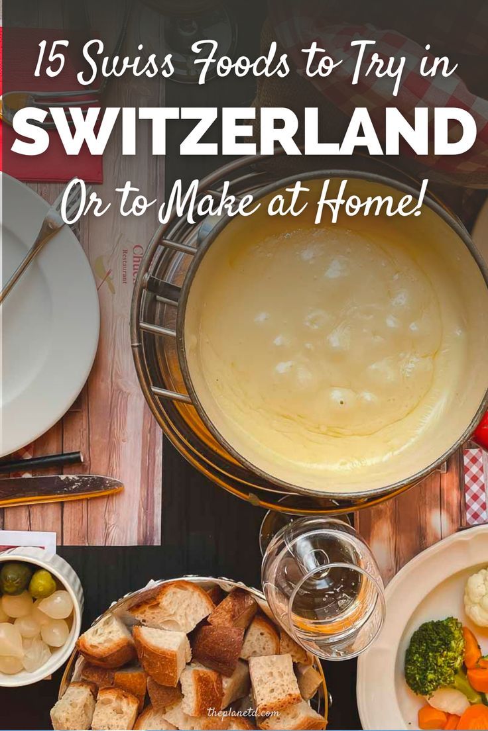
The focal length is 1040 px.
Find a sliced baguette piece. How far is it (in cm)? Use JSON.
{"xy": [174, 606], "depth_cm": 80.6}
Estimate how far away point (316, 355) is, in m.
0.75
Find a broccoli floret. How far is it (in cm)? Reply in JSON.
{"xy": [435, 655], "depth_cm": 85.0}
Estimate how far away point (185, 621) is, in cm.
80.8
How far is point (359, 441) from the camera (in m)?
0.76
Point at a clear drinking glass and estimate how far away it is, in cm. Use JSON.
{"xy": [324, 586], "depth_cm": 82.1}
